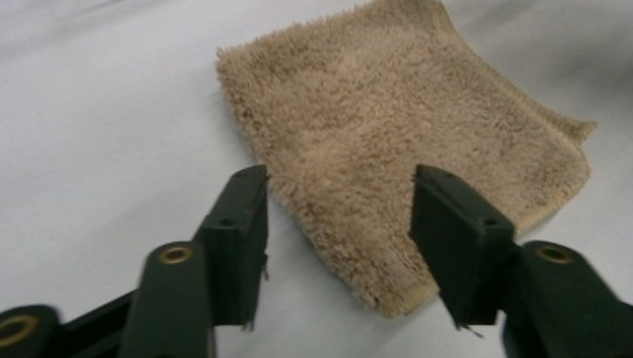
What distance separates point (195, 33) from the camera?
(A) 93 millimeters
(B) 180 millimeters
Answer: (B) 180 millimeters
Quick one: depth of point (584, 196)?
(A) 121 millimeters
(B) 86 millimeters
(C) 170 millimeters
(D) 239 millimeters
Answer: (C) 170 millimeters
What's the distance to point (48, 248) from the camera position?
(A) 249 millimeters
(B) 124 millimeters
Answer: (B) 124 millimeters
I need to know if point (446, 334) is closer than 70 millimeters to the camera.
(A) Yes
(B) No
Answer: (B) No
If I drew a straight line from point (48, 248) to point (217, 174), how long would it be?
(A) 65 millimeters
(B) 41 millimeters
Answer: (A) 65 millimeters
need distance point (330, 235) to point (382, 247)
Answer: 21 millimeters
